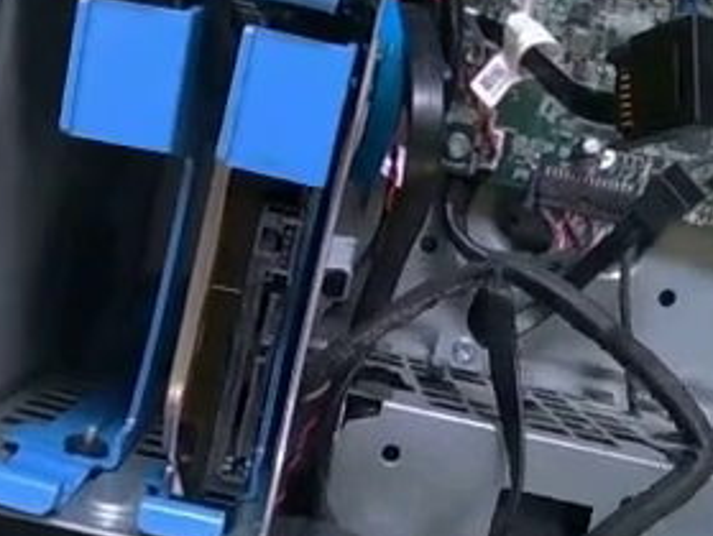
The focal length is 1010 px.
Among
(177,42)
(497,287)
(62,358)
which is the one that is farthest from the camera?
(62,358)

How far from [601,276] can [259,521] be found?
6.86 inches

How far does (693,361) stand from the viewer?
34.6 centimetres

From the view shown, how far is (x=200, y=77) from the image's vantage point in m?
0.195

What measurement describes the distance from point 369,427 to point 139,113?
0.340 ft

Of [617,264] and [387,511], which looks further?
[617,264]

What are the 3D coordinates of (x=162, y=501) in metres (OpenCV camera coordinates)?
(-0.037, 0.045, 0.190)

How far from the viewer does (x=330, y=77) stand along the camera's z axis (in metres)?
0.187

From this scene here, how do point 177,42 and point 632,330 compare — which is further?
point 632,330

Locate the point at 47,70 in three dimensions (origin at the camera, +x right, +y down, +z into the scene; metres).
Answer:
(-0.066, -0.042, 0.214)

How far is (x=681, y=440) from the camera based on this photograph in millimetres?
283

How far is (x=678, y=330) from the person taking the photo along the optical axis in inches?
13.59

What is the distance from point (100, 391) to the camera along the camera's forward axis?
0.278 metres

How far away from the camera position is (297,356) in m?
0.198

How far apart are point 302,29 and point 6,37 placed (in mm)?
55

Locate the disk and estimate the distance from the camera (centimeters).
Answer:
[244, 305], 19.5 centimeters

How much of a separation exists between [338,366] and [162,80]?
0.100 m

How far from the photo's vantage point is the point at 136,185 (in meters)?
0.327
